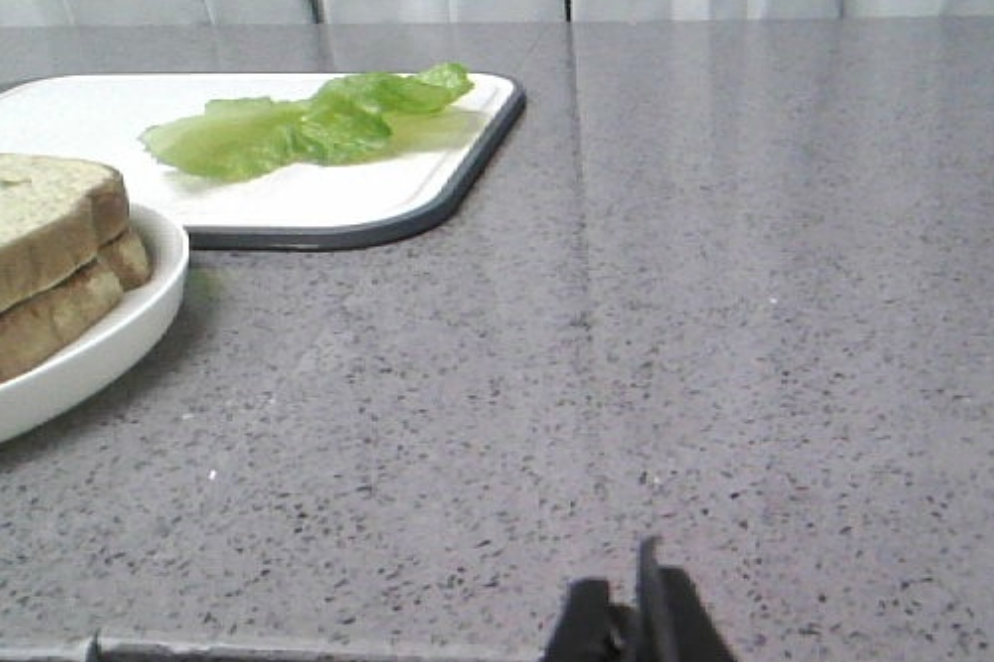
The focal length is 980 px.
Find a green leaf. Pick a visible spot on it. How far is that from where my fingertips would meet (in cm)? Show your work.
Where the fingertips would meet: pixel (639, 651), depth ≈ 11.7 cm
Green leaf: pixel (301, 126), depth ≈ 45.3 cm
Forward = object depth - fingertip depth = 45.3 - 11.7 = 33.6 cm
Right of the fingertips ≈ -14.7 cm
Down from the fingertips ≈ -15.0 cm
Straight-line distance = √(forward² + right² + down²) = √(33.6² + (-14.7)² + (-15.0)²) = 39.6 cm
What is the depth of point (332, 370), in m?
0.300
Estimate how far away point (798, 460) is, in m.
0.253
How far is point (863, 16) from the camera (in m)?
0.716
